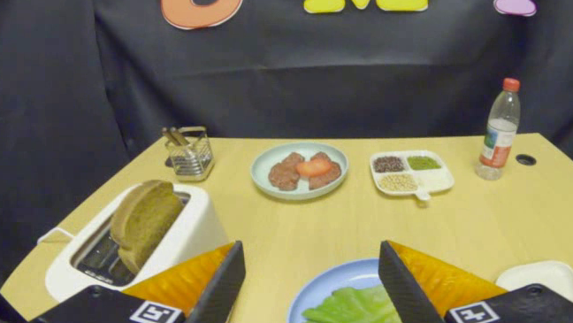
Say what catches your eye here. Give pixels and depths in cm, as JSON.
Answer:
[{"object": "wooden table", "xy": [526, 222], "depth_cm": 35.2}, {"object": "blue plate", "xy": [302, 302], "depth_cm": 30.6}]

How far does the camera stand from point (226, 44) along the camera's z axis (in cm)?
75.3

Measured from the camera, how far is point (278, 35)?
28.56 inches

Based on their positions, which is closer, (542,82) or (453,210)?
(453,210)

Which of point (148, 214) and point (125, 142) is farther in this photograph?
point (125, 142)

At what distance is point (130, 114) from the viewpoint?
2.934ft

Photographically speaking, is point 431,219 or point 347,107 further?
point 347,107

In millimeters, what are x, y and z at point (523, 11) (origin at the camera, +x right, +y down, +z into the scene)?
(714, -497, 508)

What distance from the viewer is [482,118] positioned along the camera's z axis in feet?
2.465

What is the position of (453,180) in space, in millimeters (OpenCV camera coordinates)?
(317, 52, 482)

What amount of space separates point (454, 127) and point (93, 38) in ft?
4.063

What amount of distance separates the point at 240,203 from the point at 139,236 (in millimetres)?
325

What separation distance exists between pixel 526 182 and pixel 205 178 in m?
0.694

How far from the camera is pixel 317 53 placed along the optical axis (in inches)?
29.05

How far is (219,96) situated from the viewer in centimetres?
83.9

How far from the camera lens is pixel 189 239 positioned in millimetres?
232

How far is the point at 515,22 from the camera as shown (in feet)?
1.786

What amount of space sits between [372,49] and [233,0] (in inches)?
17.20
